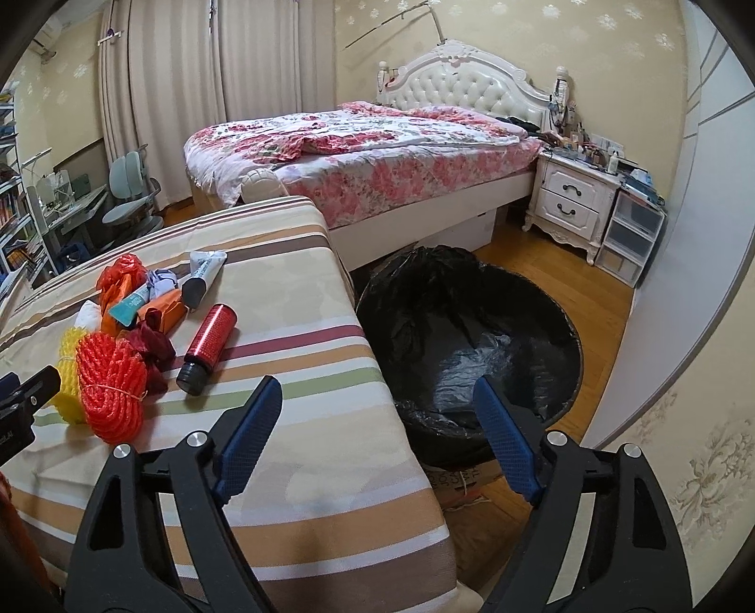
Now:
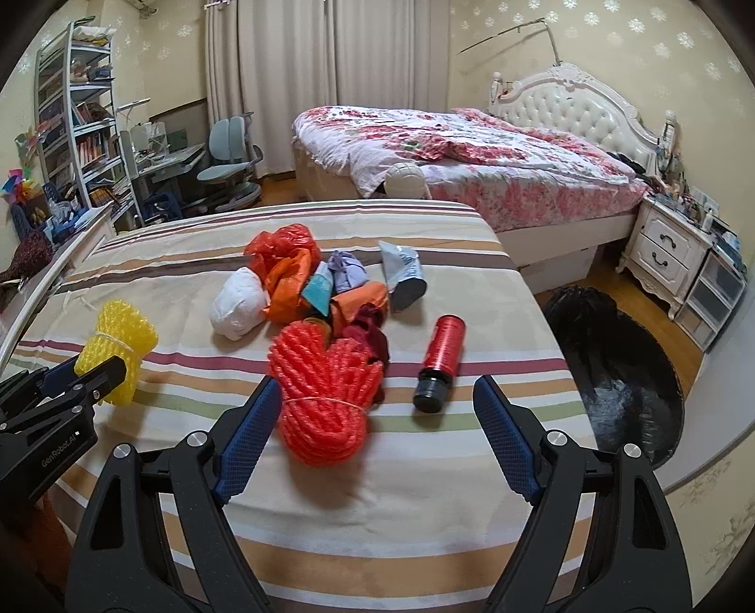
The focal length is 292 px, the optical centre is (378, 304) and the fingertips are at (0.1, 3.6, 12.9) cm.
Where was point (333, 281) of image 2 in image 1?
[148, 296]
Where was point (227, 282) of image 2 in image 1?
[77, 315]
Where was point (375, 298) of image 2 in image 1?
[167, 303]
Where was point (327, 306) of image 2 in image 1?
[132, 318]
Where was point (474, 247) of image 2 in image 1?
[286, 235]
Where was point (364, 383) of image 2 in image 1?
[126, 372]
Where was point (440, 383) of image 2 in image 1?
[197, 367]
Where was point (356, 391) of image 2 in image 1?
[121, 378]
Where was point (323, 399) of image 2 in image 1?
[96, 386]
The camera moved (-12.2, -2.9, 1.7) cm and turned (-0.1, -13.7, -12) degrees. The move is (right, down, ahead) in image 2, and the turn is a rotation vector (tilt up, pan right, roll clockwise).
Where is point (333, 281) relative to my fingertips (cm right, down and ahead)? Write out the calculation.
Match in image 1: (148, 296)
Lens distortion: too large to triangulate
Depth by eye ≈ 25.1 cm
Right of the camera = (x − centre x) × depth / focal length = (333 − 378) × 25.1 / 292 = -3.9 cm
Down from the camera = (y − centre y) × depth / focal length = (281 − 304) × 25.1 / 292 = -2.0 cm
Offset = (right, down, depth) − fingertips = (-3.9, -2.0, 25.1) − (0.1, 3.6, 12.9) = (-4.0, -5.6, 12.2) cm
Between the fingers? no
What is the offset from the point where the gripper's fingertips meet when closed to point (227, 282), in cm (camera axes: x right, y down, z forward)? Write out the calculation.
Match in image 1: (77, 315)
Lens distortion: too large to triangulate
Depth by eye ≈ 21.9 cm
Right of the camera ≈ -12.6 cm
Down from the camera ≈ -1.9 cm
Offset = (right, down, depth) − fingertips = (-12.6, -1.9, 21.9) − (0.1, 3.6, 12.9) = (-12.7, -5.5, 9.0) cm
Between the fingers? no
